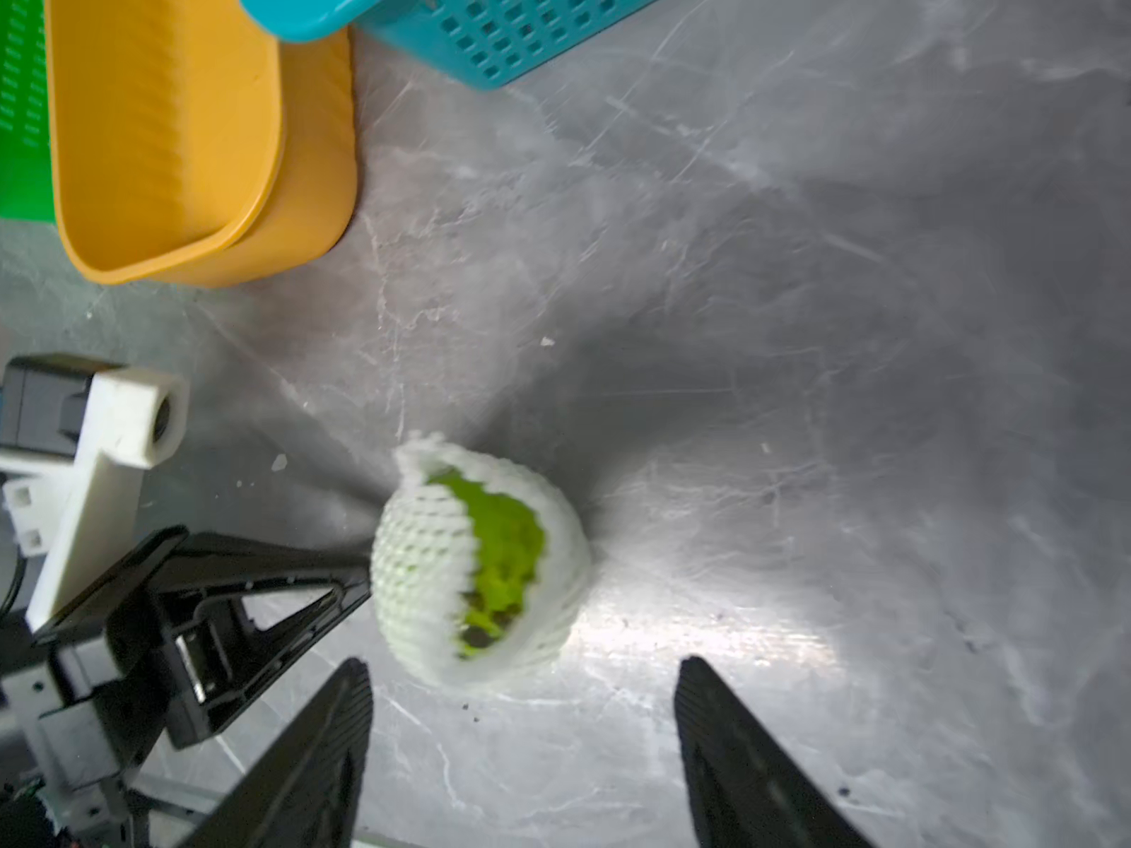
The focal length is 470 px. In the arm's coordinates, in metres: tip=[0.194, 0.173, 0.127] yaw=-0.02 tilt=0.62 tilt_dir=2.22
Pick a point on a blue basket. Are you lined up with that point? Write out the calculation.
Blue basket: pixel (485, 39)
Where the gripper would land if lowered straight down: (625, 543)
Gap right in the picture ~ -0.048 m
Gap up in the picture ~ 0.189 m
Picture right, in the arm's axes = (cos(yaw), sin(yaw)) = (cos(-0.02), sin(-0.02)) = (1.000, -0.020)
Picture up, in the arm's axes = (-sin(yaw), cos(yaw)) = (0.020, 1.000)
Move = gap right * picture right + gap up * picture up = -0.048 * (1.000, -0.020) + 0.189 * (0.020, 1.000) = (-0.044, 0.190) m
New position = tip + move = (0.194, 0.173) + (-0.044, 0.190) = (0.150, 0.363) m
Length of the move = sqrt((-0.044)**2 + 0.190**2) = 0.195 m
Lined up (within 0.02 m)? 0.195 >= 0.02, so no
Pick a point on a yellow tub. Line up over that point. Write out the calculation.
Yellow tub: pixel (202, 119)
Where the gripper would land if lowered straight down: (625, 543)
Gap right in the picture ~ -0.268 m
Gap up in the picture ~ 0.228 m
Picture right, in the arm's axes = (cos(yaw), sin(yaw)) = (cos(-0.02), sin(-0.02)) = (1.000, -0.020)
Picture up, in the arm's axes = (-sin(yaw), cos(yaw)) = (0.020, 1.000)
Move = gap right * picture right + gap up * picture up = -0.268 * (1.000, -0.020) + 0.228 * (0.020, 1.000) = (-0.263, 0.233) m
New position = tip + move = (0.194, 0.173) + (-0.263, 0.233) = (-0.069, 0.406) m
Length of the move = sqrt((-0.263)**2 + 0.233**2) = 0.351 m
Already lined up (within 0.02 m)? 0.351 >= 0.02, so no
